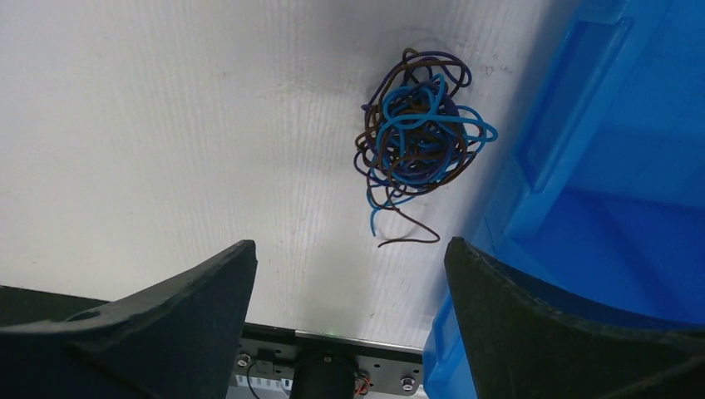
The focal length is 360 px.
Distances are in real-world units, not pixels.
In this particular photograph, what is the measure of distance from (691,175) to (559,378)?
0.221m

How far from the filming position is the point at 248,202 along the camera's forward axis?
0.841 ft

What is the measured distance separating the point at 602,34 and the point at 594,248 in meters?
0.105

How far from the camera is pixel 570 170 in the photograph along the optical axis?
15.6 cm

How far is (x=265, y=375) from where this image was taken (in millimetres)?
371

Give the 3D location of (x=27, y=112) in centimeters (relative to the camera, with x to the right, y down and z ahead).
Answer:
(-20.4, -5.5, 22.6)

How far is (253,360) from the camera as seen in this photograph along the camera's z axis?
36.7cm

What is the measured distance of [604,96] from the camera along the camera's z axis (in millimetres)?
137

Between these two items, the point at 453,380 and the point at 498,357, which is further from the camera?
the point at 453,380

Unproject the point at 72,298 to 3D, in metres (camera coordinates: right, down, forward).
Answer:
(-0.270, 0.097, 0.346)

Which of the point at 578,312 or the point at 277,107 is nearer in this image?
the point at 578,312

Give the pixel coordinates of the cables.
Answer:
(421, 133)

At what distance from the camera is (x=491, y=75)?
7.55 inches

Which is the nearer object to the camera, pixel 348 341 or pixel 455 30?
pixel 455 30

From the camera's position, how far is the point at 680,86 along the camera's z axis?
183 mm

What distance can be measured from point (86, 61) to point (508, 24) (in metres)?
0.231

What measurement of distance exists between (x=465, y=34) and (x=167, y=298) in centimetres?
17.6

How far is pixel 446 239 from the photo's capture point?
265 millimetres
